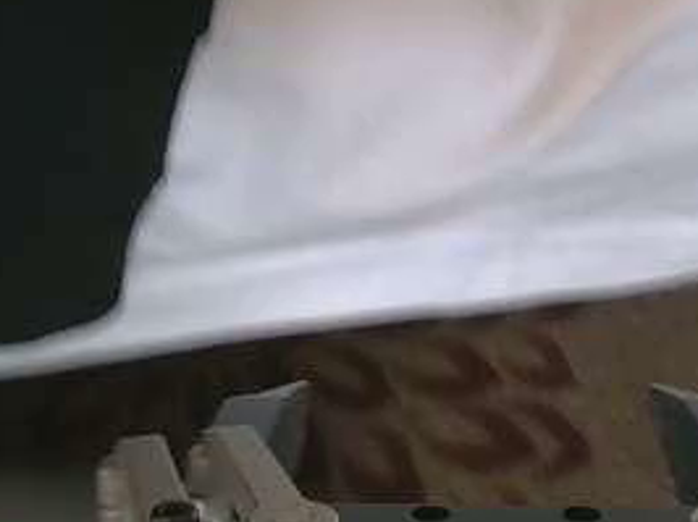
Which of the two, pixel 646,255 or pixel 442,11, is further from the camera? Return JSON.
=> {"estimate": "pixel 646,255"}
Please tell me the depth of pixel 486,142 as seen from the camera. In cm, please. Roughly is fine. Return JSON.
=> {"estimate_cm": 31}
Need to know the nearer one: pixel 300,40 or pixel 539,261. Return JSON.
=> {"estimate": "pixel 300,40"}
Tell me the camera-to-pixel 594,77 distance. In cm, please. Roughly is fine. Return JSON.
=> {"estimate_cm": 29}
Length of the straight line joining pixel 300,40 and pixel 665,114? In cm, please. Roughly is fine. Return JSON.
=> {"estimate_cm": 12}
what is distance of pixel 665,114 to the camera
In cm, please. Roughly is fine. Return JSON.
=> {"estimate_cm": 31}
